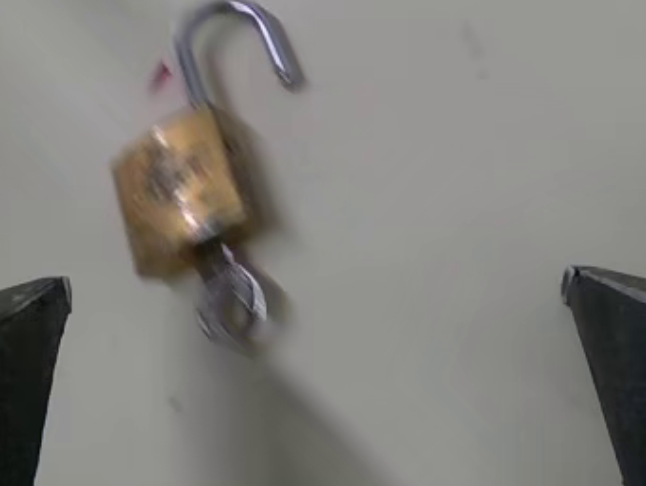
farther from camera: pixel (85, 70) than pixel (291, 428)?
Answer: Yes.
What's the camera's distance to pixel (237, 441) in inches? Roughly is fine. Just the number.
Answer: 4
Where along the depth axis is pixel (136, 201), counting from the camera in inches? Roughly is fine. Just the number.
Answer: 5
Determine the distance from pixel (306, 275) to pixel (237, 441). In inches, please. Roughly is fine. Just the number.
Answer: 1
Depth to pixel (306, 275), please. In inches, please. Roughly is fine. Just the number.
Answer: 5
Find the depth of pixel (278, 65). In inches, please. Roughly is fine. Just the number.
Answer: 5
